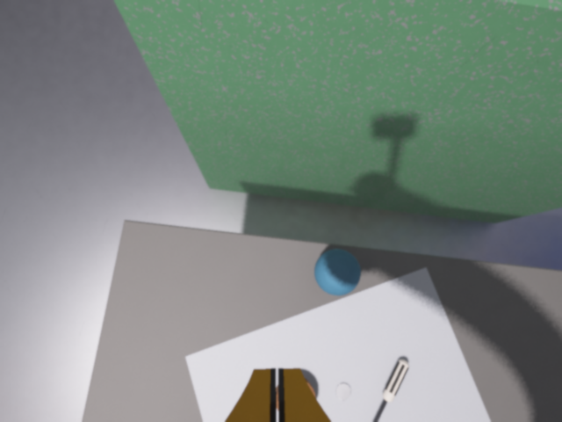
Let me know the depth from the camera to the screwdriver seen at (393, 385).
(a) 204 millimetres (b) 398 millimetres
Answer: b
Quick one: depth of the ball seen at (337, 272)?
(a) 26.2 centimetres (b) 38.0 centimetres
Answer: b
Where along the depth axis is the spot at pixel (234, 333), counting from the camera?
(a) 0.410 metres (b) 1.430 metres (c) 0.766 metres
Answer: a
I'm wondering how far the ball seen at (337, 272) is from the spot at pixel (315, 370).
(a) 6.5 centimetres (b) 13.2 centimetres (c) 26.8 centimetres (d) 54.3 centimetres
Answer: b
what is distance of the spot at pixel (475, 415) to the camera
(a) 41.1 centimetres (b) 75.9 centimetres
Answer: a
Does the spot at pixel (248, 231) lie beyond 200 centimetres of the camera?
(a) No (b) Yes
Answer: a
